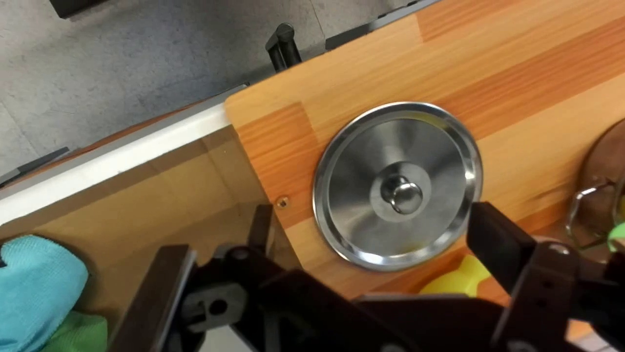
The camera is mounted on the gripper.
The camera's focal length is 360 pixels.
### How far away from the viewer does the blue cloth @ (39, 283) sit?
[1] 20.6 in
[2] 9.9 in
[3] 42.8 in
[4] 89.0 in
2

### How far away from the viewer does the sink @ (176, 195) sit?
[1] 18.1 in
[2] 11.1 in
2

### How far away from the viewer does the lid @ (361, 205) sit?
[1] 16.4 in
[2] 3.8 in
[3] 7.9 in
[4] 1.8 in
3

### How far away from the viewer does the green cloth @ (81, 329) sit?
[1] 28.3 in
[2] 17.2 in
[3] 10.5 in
3

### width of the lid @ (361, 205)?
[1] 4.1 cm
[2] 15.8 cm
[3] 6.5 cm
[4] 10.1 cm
4

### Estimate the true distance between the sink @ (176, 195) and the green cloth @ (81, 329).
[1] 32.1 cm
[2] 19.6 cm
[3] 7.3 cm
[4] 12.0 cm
4

